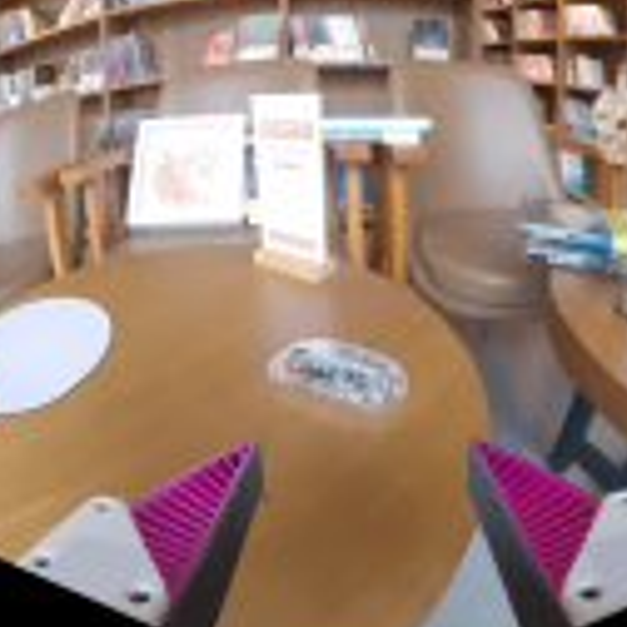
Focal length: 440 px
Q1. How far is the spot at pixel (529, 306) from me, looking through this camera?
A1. 0.739 meters

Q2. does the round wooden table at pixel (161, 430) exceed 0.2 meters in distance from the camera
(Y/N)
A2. Y

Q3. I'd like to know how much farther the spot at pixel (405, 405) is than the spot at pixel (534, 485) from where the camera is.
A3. 0.228 meters

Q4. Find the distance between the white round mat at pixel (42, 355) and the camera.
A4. 0.402 meters

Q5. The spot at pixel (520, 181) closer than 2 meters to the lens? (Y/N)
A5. Y

